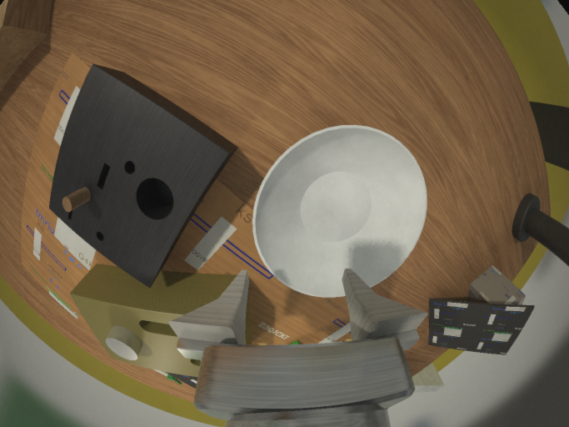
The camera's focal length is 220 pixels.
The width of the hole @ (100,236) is 0.009 m.
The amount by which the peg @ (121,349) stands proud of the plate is 0.018 m.
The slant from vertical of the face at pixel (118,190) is 90°.
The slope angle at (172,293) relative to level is 90°.
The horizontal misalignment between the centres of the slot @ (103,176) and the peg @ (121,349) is 0.173 m.
